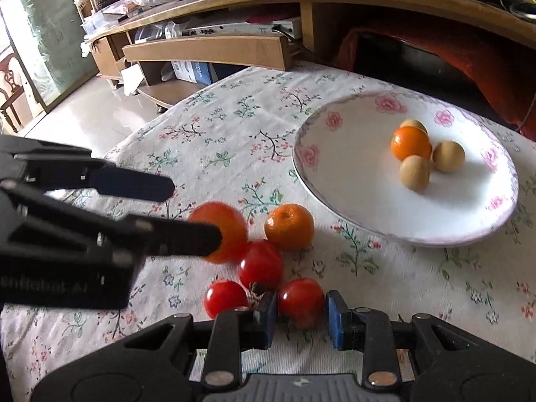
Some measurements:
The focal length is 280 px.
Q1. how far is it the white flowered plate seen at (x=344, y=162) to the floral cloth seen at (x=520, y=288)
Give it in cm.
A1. 17.7

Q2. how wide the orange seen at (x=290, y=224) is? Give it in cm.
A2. 3.3

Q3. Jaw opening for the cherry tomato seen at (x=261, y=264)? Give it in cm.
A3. 2.7

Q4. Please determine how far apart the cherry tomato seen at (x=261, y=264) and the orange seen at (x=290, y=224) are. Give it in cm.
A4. 3.4

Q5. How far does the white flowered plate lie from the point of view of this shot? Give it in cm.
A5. 23.1

